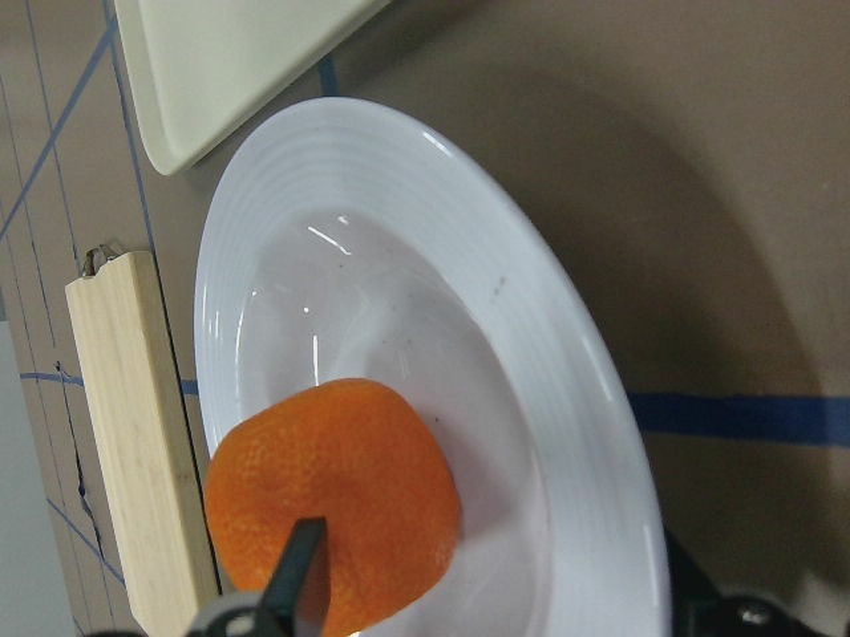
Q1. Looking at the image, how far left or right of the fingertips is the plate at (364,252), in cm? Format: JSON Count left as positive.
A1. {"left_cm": 3.2}

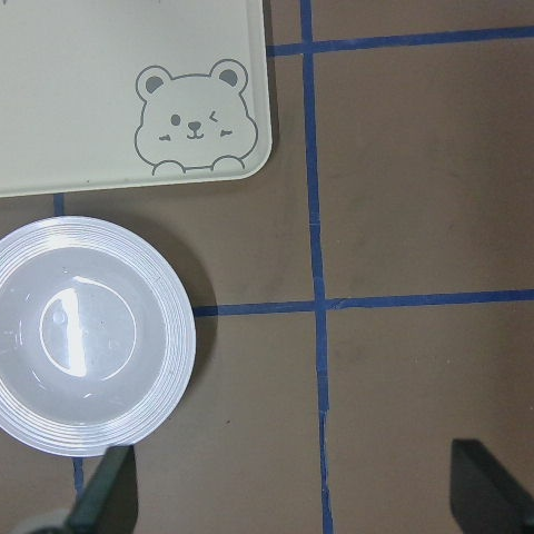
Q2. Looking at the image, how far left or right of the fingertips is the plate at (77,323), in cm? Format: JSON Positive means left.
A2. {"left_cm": 18.2}

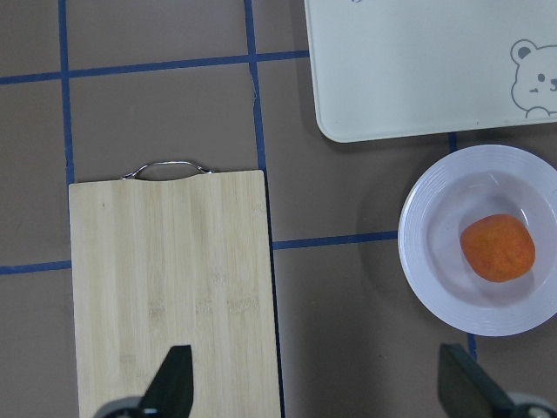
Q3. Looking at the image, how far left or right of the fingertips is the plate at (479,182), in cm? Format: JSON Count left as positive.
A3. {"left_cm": -22.5}

